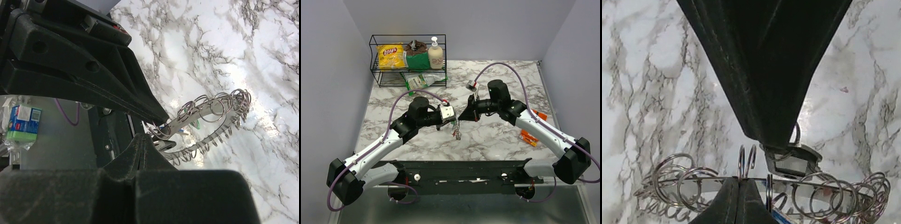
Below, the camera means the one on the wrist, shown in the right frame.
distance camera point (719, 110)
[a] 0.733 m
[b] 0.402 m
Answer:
[b] 0.402 m
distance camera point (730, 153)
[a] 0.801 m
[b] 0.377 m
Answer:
[b] 0.377 m
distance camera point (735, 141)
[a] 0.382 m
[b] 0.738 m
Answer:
[a] 0.382 m
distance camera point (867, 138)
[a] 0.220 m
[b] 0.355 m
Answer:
[b] 0.355 m
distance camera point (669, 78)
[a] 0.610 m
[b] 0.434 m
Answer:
[b] 0.434 m
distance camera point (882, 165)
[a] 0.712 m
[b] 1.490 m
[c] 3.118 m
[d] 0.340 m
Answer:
[d] 0.340 m
